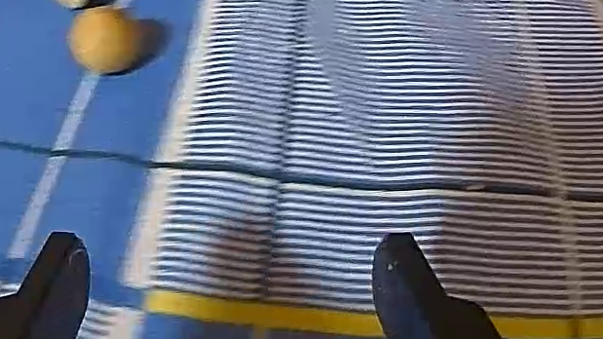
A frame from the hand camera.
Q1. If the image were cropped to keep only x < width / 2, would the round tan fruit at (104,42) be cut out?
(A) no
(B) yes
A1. A

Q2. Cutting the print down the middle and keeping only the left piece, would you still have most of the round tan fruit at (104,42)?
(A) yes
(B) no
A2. A

